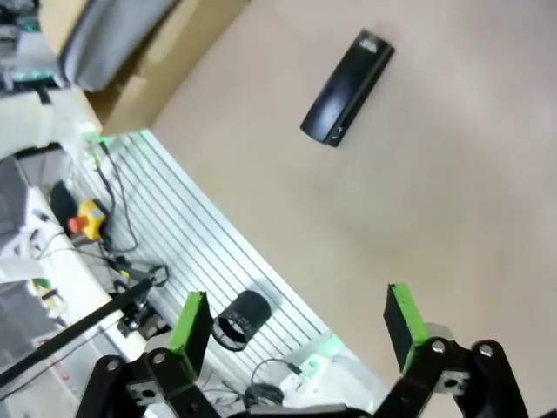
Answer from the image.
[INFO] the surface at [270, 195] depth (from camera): 37 cm
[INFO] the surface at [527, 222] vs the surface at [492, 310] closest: the surface at [527, 222]
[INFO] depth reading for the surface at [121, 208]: 73 cm
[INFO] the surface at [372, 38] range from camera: 24 cm
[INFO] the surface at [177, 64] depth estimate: 33 cm
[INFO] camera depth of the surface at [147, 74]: 31 cm
